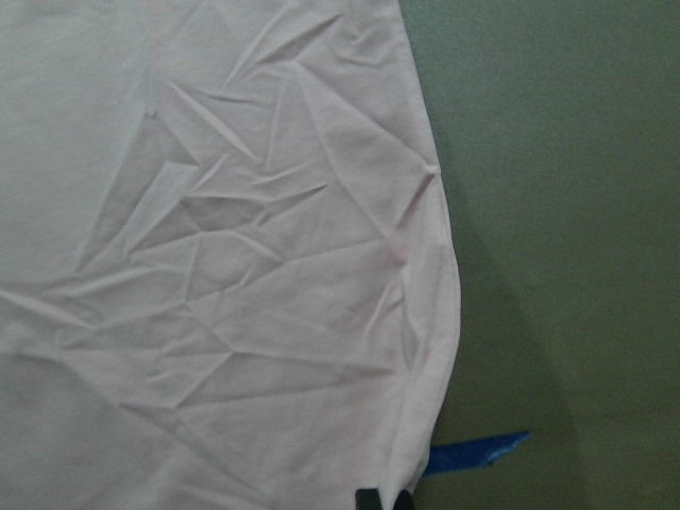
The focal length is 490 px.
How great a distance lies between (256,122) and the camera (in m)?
0.205

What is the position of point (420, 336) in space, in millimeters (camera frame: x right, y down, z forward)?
(30, 31, 186)

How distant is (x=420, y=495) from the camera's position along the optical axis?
183mm

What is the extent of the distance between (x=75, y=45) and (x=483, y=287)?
0.204 m

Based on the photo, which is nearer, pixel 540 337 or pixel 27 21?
pixel 540 337

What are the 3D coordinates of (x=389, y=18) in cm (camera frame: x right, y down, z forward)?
(2.0, -10.0, 20.9)

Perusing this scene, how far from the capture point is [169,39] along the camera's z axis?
0.692 feet

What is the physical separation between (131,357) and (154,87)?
11.3 cm

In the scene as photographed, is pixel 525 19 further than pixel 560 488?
Yes

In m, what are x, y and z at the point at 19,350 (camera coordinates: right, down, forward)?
(-0.131, 0.039, 0.199)

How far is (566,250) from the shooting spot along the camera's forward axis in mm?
191

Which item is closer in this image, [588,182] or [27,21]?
[588,182]

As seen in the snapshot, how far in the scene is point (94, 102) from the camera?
0.211 meters

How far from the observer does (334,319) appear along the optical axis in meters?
0.193

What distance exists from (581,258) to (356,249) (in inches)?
3.44

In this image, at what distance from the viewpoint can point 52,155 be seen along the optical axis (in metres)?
0.210

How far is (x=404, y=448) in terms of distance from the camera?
172mm

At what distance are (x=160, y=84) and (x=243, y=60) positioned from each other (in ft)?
0.121

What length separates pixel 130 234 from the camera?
20.2cm

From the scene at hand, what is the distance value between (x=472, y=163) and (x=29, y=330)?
0.632ft

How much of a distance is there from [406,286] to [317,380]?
0.051 m
